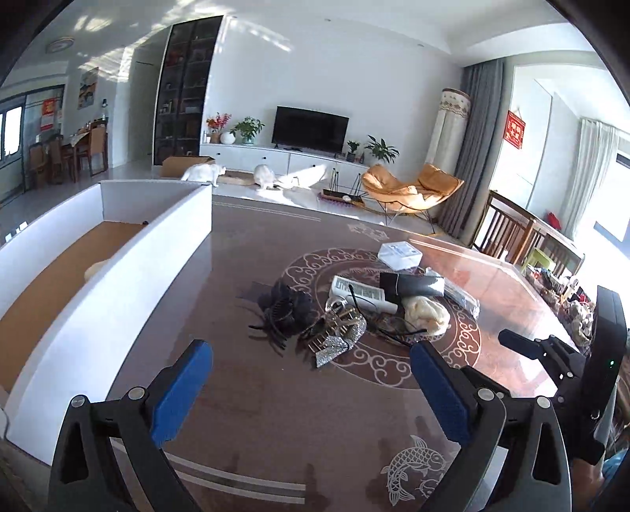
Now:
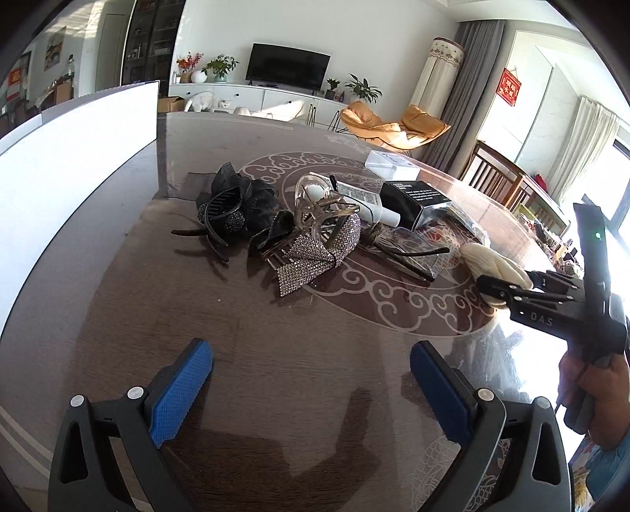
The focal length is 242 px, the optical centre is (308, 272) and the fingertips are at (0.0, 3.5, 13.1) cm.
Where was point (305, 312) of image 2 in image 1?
[329, 377]
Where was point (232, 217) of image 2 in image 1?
[287, 319]
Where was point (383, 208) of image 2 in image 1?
[385, 302]
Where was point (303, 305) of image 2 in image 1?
[329, 372]
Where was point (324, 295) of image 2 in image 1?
[341, 366]
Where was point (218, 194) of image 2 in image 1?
[276, 302]
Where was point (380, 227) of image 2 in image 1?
[383, 315]
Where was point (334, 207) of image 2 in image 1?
[349, 316]
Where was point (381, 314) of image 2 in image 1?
[376, 377]
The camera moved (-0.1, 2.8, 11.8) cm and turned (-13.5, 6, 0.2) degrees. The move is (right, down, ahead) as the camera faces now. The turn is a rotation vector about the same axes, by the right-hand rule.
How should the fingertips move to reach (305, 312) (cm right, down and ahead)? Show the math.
Match in image 1: (329, 377)
Lens distortion: small
Without the rotation = (329, 377) rotated by (13.5, -6, -0.2) degrees = (303, 314)
Disparity in x = 303 - 305 = -2 px, too small to triangulate
Depth ≈ 15.1 cm
Right of the camera = (x - centre x) * depth / focal length = (305 - 308) * 15.1 / 242 = -0.2 cm
Down from the camera = (y - centre y) * depth / focal length = (312 - 272) * 15.1 / 242 = 2.5 cm
Offset = (right, down, depth) - fingertips = (-0.2, 2.5, 15.1) - (0.0, 3.5, 13.1) = (-0.2, -1.0, 2.0) cm
Would the fingertips close on that exact spot? no
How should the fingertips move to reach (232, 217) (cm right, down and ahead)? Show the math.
Match in image 1: (287, 319)
Lens distortion: too large to triangulate
Depth ≈ 16.3 cm
Right of the camera ≈ -5.4 cm
Down from the camera ≈ -3.9 cm
Offset = (right, down, depth) - fingertips = (-5.4, -3.9, 16.3) - (0.0, 3.5, 13.1) = (-5.4, -7.4, 3.2) cm
Would the fingertips close on that exact spot? no
